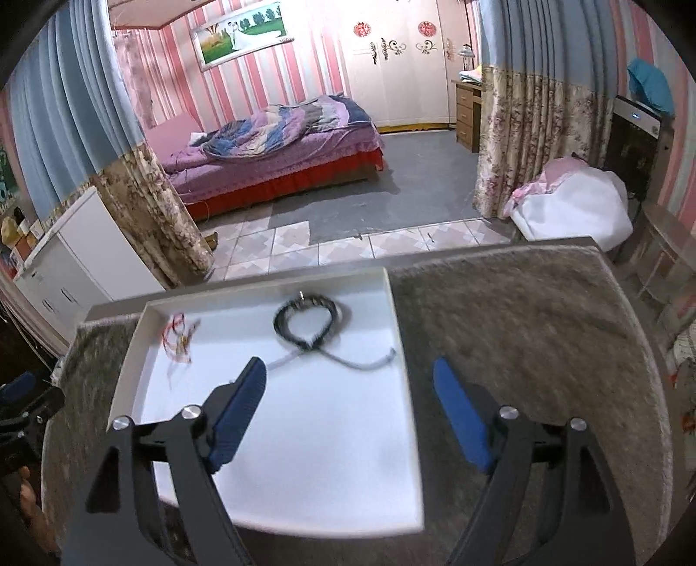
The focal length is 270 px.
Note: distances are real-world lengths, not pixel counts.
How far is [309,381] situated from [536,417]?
0.218 m

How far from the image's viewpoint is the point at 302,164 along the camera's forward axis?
184.8cm

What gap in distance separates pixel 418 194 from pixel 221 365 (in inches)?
74.14

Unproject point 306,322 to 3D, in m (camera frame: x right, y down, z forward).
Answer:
(-0.047, 0.039, 0.287)

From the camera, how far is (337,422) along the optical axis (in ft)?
0.697

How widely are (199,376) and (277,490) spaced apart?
0.156 m

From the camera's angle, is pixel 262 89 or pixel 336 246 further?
pixel 262 89

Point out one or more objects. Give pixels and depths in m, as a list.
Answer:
- tray (348, 428): 0.207 m

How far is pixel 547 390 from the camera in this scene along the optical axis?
0.622ft

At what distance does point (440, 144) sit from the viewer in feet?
8.304

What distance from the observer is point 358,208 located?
1827 millimetres

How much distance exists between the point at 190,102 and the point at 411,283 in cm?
433.2

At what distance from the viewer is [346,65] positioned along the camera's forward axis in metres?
2.354

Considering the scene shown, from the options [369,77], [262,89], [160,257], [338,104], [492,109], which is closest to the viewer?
[492,109]

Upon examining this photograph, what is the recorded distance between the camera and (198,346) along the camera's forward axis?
11.30 inches

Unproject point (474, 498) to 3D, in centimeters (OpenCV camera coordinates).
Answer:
(10.1, 16.9, 14.6)

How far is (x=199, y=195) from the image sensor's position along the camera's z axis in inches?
76.07

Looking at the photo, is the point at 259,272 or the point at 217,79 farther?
the point at 217,79
